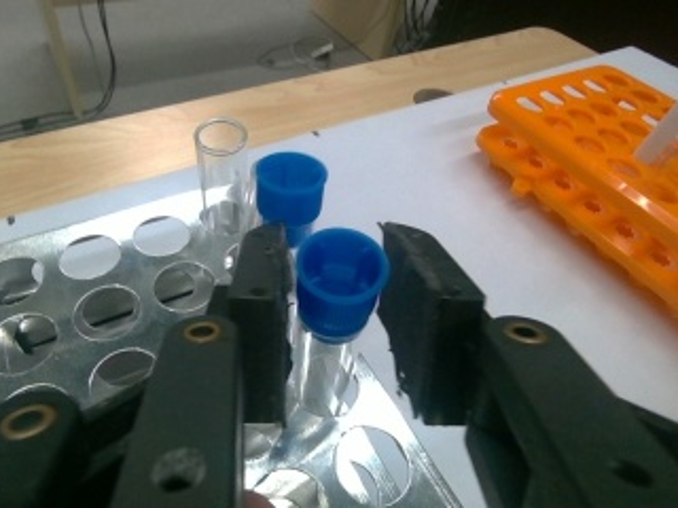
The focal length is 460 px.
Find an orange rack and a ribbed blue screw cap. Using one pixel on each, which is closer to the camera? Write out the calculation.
Orange rack: at (653, 214), depth ≈ 22.7 cm
Ribbed blue screw cap: at (342, 259), depth ≈ 7.6 cm
Comparison: 7.6 < 22.7
Closer to the camera: ribbed blue screw cap
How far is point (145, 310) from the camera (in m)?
0.135
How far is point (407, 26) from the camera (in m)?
1.676
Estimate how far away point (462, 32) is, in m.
1.298
